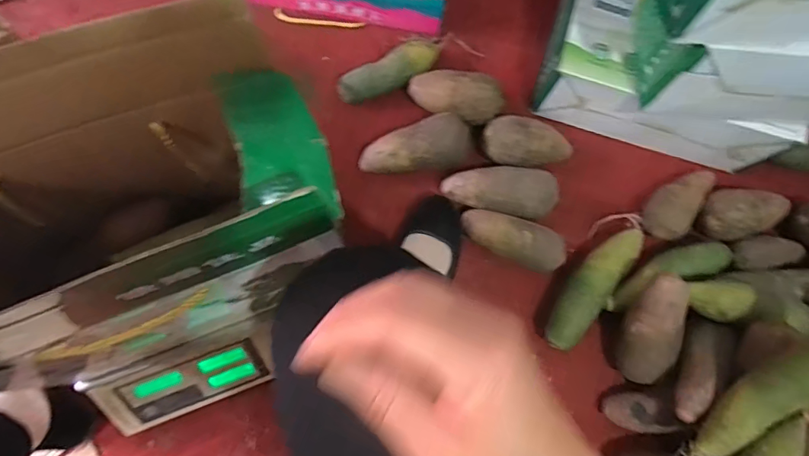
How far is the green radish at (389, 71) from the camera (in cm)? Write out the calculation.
Endpoints: (339, 97), (440, 44)
Real span ≈ 18.1 cm
Span in the image = √((440 - 339)² + (97 - 44)²) = 114 px
Focal length ≈ 470 px
Depth = focal length · real span / span in the image = 470 · 18.1 / 114 = 74.6 cm
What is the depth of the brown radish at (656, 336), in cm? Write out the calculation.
Endpoints: (665, 273), (639, 384)
Real span ≈ 15.2 cm
Span in the image = √((665 - 639)² + (384 - 273)²) = 114 px
Depth = focal length · real span / span in the image = 470 · 15.2 / 114 = 62.7 cm
